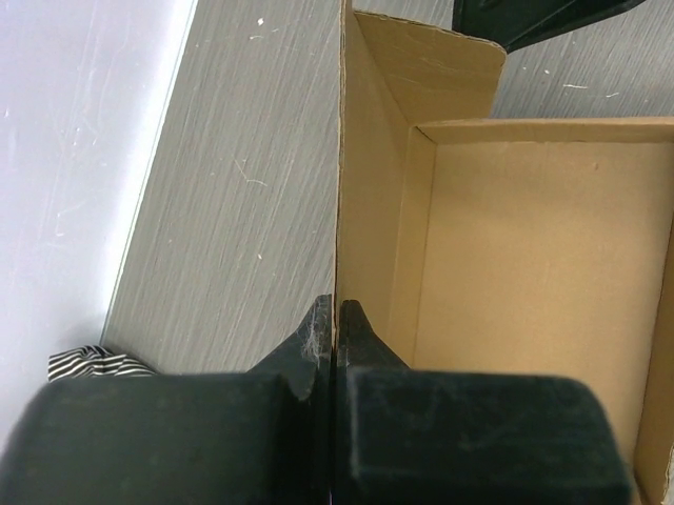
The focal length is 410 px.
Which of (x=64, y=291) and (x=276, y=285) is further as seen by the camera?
(x=64, y=291)

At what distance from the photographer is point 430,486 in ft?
0.10

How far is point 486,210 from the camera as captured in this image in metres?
0.34

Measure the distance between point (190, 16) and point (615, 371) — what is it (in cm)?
58.1

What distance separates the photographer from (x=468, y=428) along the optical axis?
0.105ft

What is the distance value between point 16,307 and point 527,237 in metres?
0.59

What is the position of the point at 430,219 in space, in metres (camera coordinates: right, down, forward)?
(0.082, -0.031, 0.363)

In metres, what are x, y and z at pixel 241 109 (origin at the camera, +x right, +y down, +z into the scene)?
(-0.110, -0.166, 0.471)

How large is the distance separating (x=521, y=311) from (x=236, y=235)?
31.3 centimetres

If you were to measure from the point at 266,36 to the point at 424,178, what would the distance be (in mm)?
253

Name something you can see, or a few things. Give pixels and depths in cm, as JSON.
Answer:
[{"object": "box floor", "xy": [537, 273], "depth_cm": 33.1}]

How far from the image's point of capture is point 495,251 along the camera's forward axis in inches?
13.53

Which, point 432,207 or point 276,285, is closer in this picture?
point 432,207

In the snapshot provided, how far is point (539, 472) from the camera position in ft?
0.10

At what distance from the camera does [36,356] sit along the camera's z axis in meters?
0.56

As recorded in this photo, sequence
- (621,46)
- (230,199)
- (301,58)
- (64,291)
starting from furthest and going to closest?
(64,291) → (230,199) → (301,58) → (621,46)

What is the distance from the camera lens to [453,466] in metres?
0.03

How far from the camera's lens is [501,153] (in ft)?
1.10
